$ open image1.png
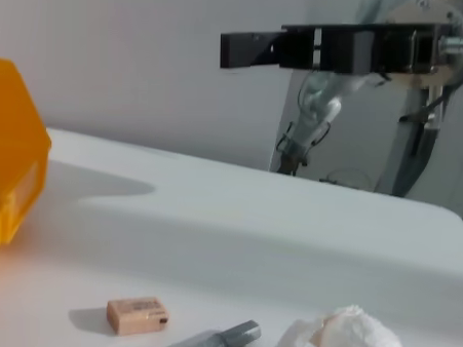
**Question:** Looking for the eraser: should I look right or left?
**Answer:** Left

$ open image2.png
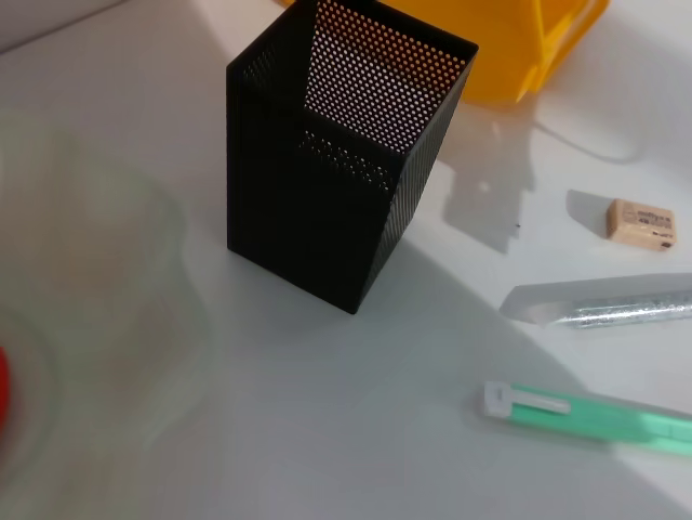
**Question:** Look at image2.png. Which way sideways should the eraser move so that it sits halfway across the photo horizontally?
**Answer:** Left

